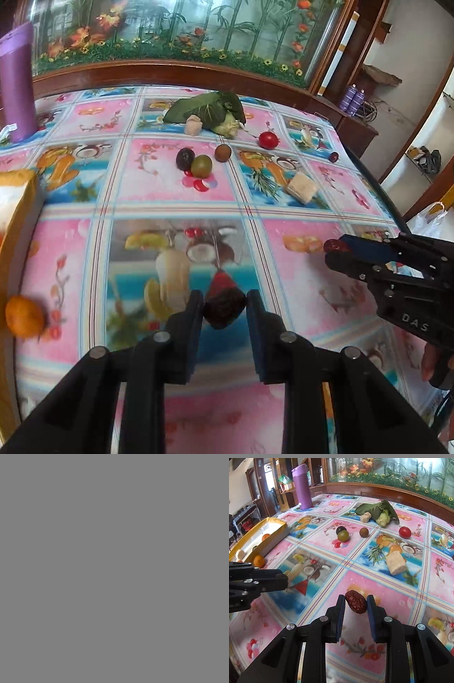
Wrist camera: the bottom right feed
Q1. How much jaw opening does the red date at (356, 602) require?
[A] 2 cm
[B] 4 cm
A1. A

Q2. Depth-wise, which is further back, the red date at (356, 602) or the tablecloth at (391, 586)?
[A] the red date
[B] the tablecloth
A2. B

